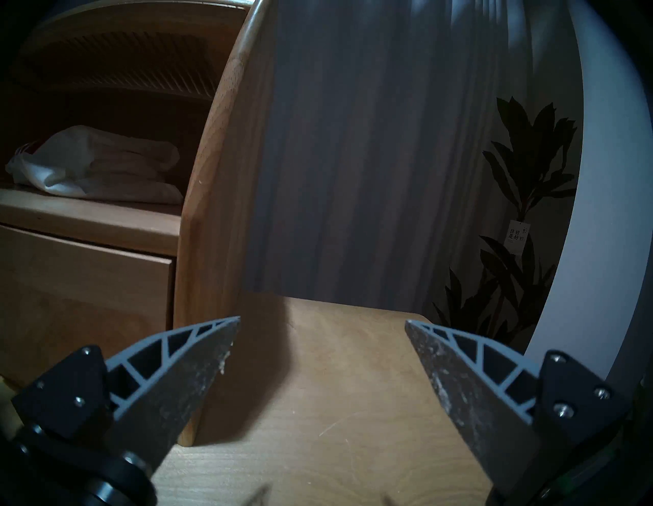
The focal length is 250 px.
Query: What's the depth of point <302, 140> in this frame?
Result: It's about 96.7cm away.
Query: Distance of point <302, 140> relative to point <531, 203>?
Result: About 94.4cm apart.
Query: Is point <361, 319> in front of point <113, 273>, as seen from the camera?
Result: no
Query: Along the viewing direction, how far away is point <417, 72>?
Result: That's 96.7cm.
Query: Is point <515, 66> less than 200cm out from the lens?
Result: yes
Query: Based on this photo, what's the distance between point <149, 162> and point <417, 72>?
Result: Somewhere around 114.3cm.
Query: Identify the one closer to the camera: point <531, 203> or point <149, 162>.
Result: Should be point <149, 162>.
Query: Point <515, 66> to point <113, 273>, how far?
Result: I'd say 172.4cm.
